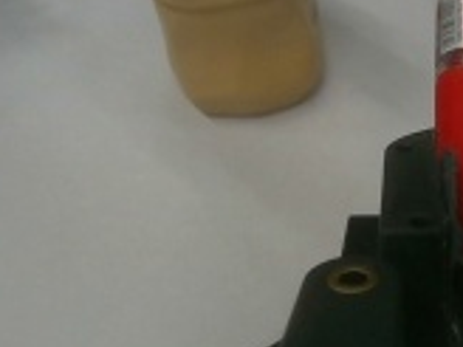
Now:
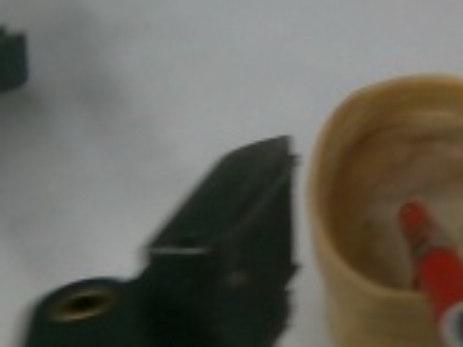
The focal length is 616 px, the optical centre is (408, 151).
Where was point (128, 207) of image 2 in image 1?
[12, 44]
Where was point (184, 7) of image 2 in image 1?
out of view
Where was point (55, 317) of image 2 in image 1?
on the gripper
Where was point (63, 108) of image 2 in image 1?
out of view
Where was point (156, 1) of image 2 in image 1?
out of view
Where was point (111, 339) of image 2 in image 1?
on the gripper
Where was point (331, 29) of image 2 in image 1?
out of view
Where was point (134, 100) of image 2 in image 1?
out of view
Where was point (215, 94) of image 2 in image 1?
out of view
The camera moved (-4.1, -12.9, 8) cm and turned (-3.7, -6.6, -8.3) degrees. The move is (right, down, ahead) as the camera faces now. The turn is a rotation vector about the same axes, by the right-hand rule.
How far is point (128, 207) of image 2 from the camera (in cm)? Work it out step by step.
Same point in image 1: (12, 44)
Lens distortion: small
Without the rotation = (12, 44) rotated by (3.7, 6.6, 8.3) degrees = (121, -38)
Disparity in y = -38 - 207 = -245 px
Pixels from centre = -38 - 151 = -189 px
Depth = (focal length · move down - pixels from centre · move ahead) / disparity = (616 · (-12.9) - (-189) · 8) / (-245) = (-7946.4 - (-1512)) / (-245) = -6434.4 / (-245) = 26.3 cm
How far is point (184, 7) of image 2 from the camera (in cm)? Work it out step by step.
Same point in image 1: out of view, so can't triangulate
Estimated depth ≈ 33.5 cm
